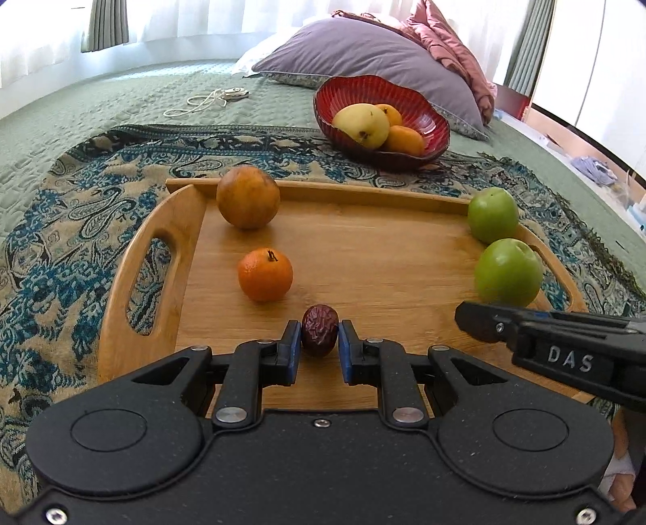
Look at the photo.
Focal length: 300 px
- Would the small tangerine located at (265, 275) need a longer hook than the yellow pear to pull it in to the camera?
= no
- In image terms, which way, right or left, should the gripper shift to go from the brownish orange located at (247, 197) over to the yellow pear?
= right
- Would a person facing the camera see the yellow pear to the left of the brownish orange located at (247, 197)?
= yes
